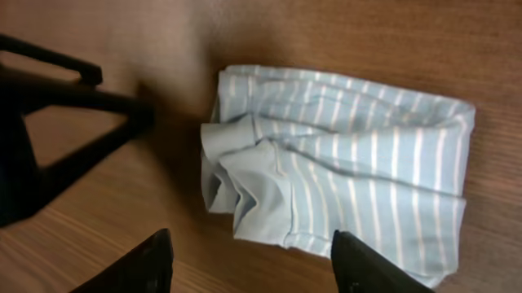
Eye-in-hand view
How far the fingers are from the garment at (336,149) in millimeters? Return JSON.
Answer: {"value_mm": 73}
